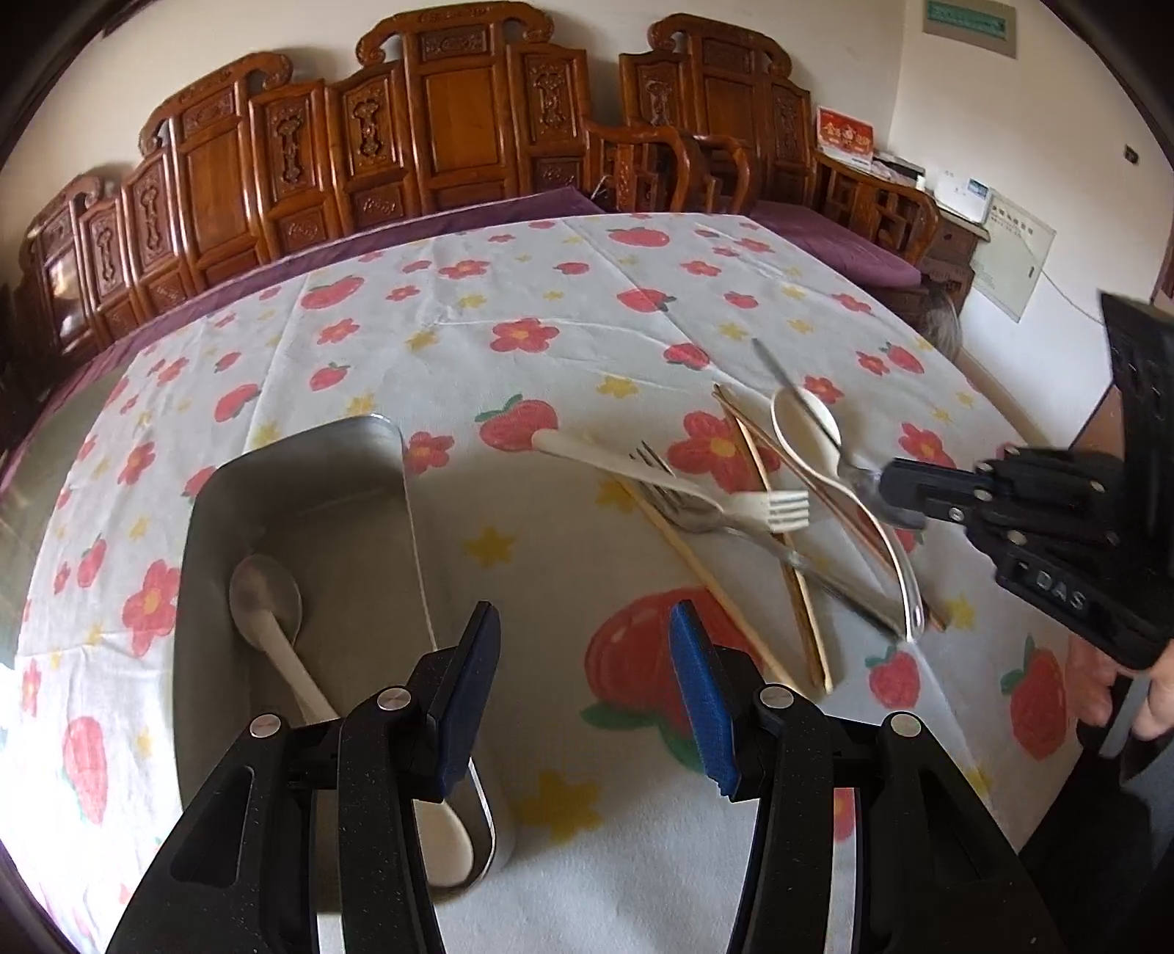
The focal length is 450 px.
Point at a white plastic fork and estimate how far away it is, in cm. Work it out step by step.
Pixel: (776, 511)
Edges: (564, 458), (809, 516)
Apparent span = sqrt((809 - 564)^2 + (516 - 458)^2) = 252 px
True span ≈ 14.5 cm
Depth = focal length * true span / apparent span = 450 * 14.5 / 252 = 25.9 cm
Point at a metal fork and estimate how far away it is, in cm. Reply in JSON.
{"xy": [687, 514], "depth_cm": 23.4}
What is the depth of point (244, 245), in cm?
80.8
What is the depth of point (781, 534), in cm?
22.7
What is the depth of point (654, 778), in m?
0.153
